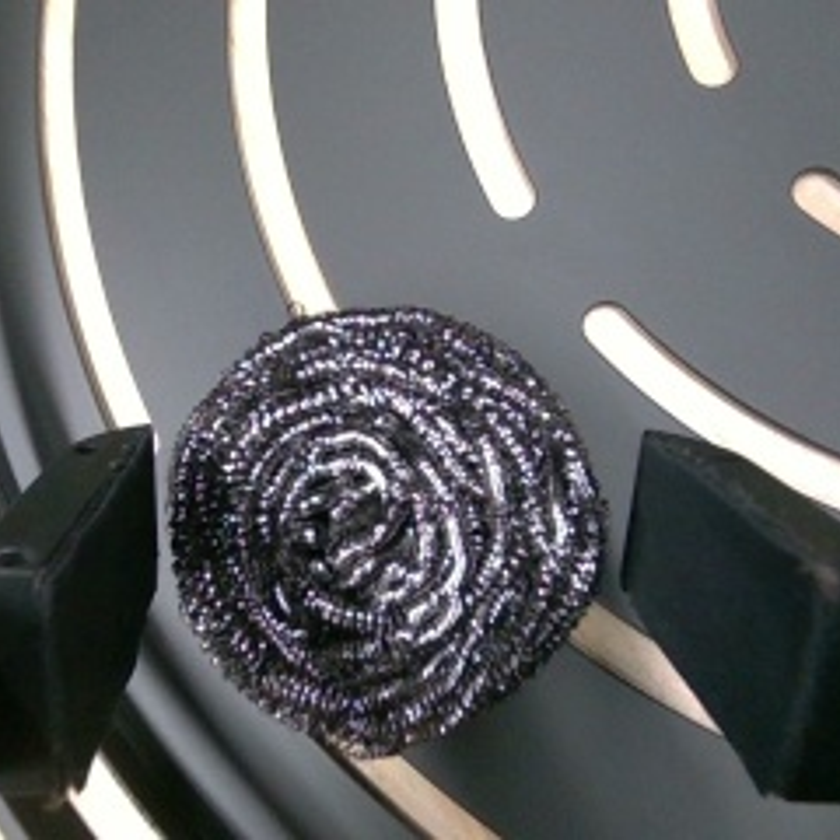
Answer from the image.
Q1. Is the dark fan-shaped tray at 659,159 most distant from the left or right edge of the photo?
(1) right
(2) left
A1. (2)

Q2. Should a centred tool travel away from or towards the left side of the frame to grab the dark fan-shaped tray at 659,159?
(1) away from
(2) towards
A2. (1)

